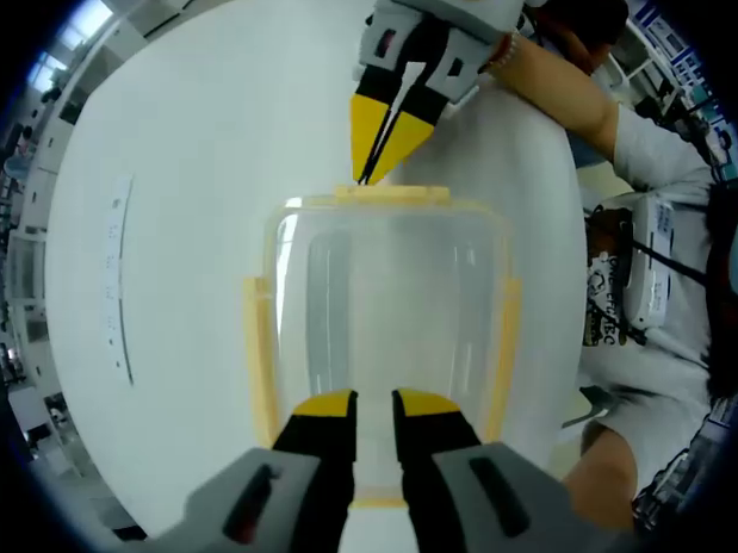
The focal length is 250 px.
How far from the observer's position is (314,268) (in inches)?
7.91

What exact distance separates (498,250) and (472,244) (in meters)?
0.026

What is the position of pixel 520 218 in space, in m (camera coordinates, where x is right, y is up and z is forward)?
(0.139, 0.053, 0.196)

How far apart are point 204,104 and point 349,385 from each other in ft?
1.183

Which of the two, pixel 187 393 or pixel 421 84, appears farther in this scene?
pixel 187 393

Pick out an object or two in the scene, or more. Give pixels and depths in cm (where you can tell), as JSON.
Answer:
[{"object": "thin strip", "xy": [117, 275]}, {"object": "broad white table", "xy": [162, 227], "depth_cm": 20.7}]

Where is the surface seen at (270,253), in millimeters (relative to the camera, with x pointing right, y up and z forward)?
(-84, 20, 202)

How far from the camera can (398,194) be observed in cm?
12.4

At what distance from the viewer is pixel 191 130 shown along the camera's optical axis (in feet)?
0.676

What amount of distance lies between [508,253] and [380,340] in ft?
0.439

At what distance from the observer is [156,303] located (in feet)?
0.678

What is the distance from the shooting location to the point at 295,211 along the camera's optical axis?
202mm

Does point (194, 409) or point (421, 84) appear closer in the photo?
point (421, 84)

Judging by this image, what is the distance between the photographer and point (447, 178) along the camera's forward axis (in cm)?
19.8

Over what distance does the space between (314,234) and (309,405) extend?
141 millimetres

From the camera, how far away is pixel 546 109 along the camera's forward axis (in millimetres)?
183

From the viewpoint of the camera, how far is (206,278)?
20.4cm
